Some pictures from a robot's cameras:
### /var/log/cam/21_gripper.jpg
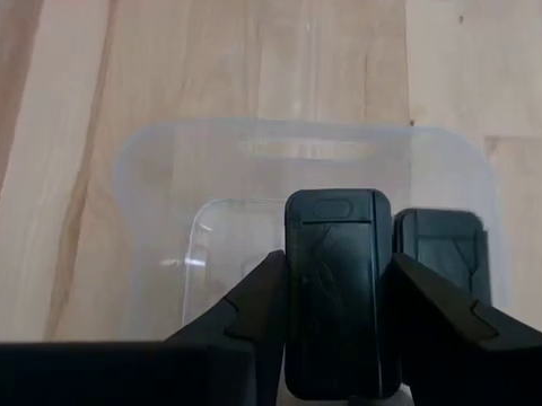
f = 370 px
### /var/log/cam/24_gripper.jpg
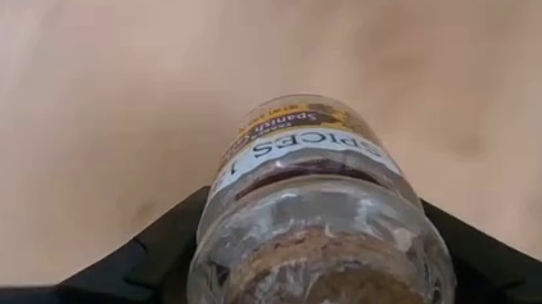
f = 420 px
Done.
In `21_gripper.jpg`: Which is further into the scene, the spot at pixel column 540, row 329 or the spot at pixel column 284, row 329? Looks like the spot at pixel column 540, row 329.
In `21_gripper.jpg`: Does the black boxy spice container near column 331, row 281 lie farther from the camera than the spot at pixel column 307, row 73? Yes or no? No.
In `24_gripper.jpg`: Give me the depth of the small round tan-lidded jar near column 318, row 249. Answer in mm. Estimated at 53 millimetres.
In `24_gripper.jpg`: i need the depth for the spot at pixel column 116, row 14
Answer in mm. 150 millimetres, roughly.
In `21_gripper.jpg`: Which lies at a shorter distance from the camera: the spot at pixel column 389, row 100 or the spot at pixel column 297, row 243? The spot at pixel column 297, row 243, I think.
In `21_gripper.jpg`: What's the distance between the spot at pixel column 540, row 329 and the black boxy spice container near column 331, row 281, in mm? About 168 millimetres apart.
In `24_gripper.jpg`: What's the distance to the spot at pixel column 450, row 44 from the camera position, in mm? It's roughly 193 millimetres from the lens.
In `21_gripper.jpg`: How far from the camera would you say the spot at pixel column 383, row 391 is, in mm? Estimated at 89 millimetres.
